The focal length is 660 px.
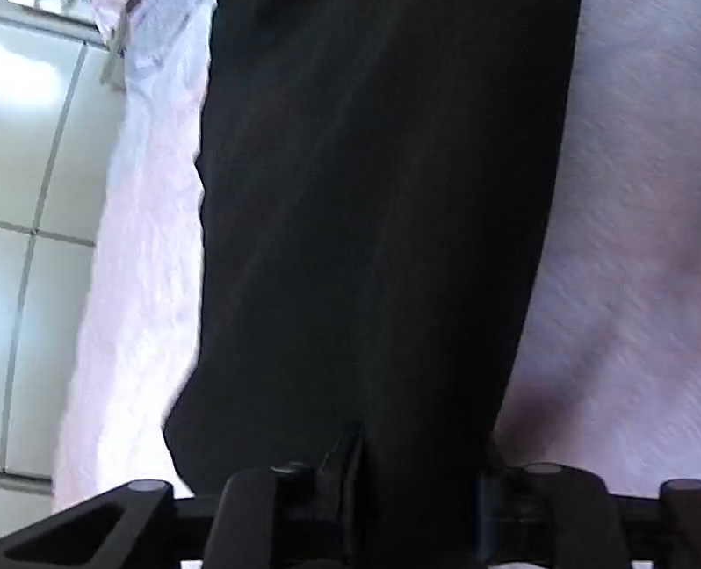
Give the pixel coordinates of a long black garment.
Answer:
(386, 116)

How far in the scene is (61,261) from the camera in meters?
2.22

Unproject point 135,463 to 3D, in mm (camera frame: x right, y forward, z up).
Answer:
(-253, 720, -206)

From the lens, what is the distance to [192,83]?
88.1 cm

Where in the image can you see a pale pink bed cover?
[668,162]

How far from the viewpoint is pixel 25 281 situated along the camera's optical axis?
7.029 feet

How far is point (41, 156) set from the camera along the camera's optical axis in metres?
2.22

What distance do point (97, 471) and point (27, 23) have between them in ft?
6.61

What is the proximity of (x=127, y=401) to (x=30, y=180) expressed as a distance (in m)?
1.72

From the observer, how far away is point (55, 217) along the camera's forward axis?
222.8 cm

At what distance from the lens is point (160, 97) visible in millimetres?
1106

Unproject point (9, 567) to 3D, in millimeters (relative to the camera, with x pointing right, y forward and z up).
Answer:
(-43, 68, -34)

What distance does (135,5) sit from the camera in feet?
4.59

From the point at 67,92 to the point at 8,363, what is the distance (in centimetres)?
102.7

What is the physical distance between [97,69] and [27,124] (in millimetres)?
354

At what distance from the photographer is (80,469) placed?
3.676 feet
